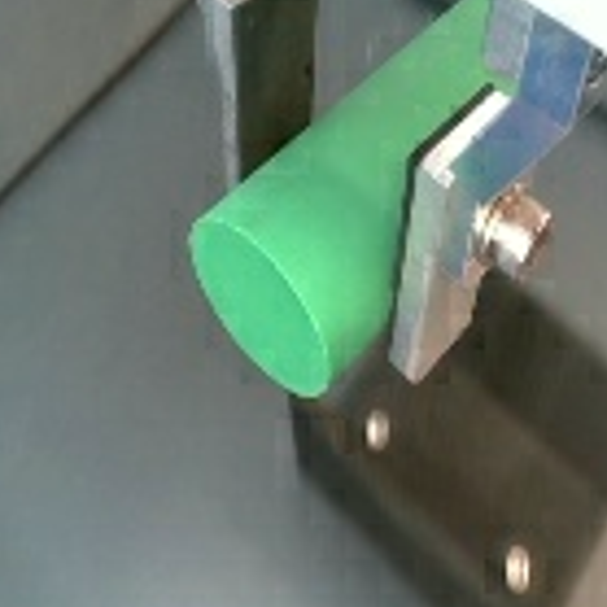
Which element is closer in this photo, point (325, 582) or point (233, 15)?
point (233, 15)

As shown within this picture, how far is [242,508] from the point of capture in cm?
31.2

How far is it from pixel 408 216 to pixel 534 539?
0.199 meters

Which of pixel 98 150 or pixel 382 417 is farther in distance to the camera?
pixel 98 150

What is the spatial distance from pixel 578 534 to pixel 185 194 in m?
0.240

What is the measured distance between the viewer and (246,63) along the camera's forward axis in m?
0.143

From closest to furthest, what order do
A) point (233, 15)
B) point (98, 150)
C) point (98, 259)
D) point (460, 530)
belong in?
point (233, 15) → point (460, 530) → point (98, 259) → point (98, 150)

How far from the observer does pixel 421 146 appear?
4.78 inches

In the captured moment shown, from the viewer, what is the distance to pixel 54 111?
1.308ft

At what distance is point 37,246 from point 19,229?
0.015 meters

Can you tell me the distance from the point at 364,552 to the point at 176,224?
16.9 cm

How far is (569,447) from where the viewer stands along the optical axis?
0.989 ft

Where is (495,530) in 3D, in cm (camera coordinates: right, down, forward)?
(8.4, 7.5, 29.3)

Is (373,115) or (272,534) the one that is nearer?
(373,115)

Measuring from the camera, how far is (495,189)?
0.368ft

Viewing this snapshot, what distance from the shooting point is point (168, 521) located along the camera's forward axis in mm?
311

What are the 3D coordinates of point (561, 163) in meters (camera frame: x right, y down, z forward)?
(0.140, -0.056, 0.378)

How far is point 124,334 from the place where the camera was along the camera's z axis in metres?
0.352

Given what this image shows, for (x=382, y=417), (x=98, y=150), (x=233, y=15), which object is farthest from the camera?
(x=98, y=150)

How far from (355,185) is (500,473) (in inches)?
7.81

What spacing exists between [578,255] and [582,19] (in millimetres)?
302

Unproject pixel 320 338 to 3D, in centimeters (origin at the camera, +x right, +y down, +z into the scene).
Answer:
(0.3, 0.5, 12.7)

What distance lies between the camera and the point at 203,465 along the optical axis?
12.65 inches
